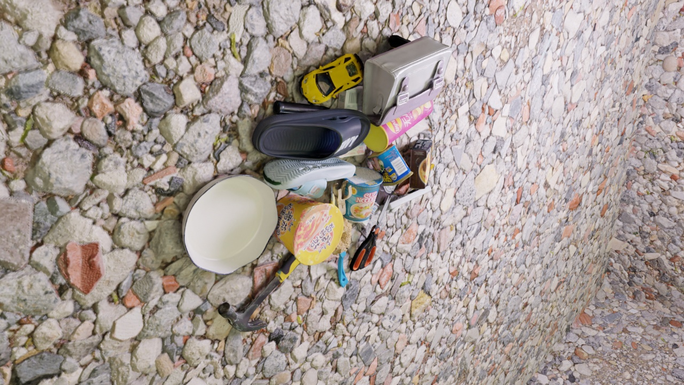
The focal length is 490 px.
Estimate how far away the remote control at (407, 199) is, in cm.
130.5
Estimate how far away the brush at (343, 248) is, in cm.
120.7
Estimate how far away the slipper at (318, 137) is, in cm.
99.0
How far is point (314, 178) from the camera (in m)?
0.99
